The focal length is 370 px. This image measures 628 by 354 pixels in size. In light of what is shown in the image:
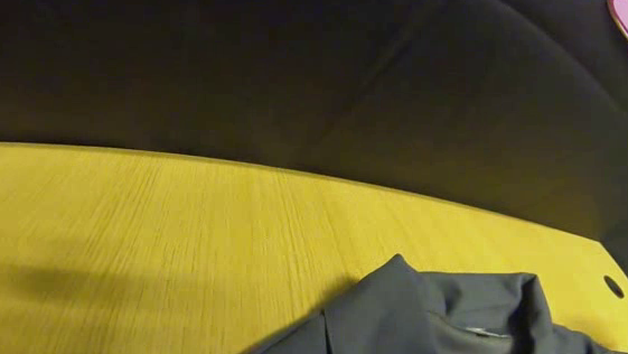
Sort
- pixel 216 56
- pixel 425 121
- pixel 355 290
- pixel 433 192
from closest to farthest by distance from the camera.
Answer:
pixel 355 290 < pixel 216 56 < pixel 425 121 < pixel 433 192

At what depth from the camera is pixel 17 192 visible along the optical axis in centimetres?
21.1

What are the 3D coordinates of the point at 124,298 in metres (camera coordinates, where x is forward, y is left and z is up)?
(0.165, 0.103, -0.073)

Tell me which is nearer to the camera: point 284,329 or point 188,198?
point 284,329

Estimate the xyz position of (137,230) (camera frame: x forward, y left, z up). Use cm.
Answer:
(21.7, 11.8, -3.7)

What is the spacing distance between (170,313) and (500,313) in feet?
0.80

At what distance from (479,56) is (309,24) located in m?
0.14

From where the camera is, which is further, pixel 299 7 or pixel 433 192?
pixel 433 192

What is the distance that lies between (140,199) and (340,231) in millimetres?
159

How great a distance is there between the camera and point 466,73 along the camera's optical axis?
0.876 ft

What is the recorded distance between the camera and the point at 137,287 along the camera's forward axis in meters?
0.17

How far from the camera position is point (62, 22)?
0.624ft

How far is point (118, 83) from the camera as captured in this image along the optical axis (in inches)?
9.50

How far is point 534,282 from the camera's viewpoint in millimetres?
265

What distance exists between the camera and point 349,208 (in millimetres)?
314

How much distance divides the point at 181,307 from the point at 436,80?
0.861 feet

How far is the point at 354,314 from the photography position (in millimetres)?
188

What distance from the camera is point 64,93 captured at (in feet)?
0.77

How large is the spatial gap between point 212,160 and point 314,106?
4.33 inches

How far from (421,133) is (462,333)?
19.0 cm

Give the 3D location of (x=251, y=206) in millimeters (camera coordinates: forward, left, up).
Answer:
(276, 49, -26)

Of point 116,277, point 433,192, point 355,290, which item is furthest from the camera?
point 433,192

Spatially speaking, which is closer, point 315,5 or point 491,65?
point 315,5
